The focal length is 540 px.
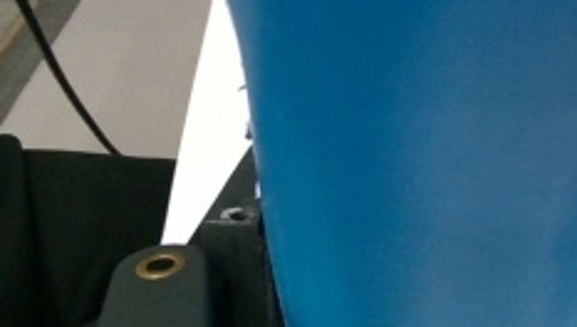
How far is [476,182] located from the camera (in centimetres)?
4.9

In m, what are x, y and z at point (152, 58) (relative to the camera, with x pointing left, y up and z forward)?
(0.356, 0.285, 1.514)

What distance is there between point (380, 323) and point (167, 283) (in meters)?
0.028

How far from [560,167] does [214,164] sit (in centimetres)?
22.9

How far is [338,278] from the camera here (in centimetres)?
6.4

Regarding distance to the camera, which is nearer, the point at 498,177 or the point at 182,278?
the point at 498,177

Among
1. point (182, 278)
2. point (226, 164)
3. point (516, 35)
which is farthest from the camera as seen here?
point (226, 164)

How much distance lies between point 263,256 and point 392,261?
27 mm

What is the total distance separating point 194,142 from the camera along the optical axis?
27.9 cm

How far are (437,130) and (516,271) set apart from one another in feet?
0.065

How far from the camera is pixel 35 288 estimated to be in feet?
1.168

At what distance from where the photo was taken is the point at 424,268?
5.8cm

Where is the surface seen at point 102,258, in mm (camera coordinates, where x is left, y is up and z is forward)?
(120, -63, 385)

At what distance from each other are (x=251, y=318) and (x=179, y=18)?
64.76 inches

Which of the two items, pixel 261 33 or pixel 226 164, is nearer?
pixel 261 33

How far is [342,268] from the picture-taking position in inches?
2.47

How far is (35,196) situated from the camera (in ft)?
1.298

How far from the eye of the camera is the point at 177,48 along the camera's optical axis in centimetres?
153.3

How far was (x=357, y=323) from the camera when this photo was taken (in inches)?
2.64

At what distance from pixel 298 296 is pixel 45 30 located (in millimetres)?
1743

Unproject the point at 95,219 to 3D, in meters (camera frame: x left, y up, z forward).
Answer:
(0.130, -0.038, 0.400)

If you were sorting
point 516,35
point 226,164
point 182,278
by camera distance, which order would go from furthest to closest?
1. point 226,164
2. point 182,278
3. point 516,35

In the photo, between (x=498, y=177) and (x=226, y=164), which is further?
(x=226, y=164)
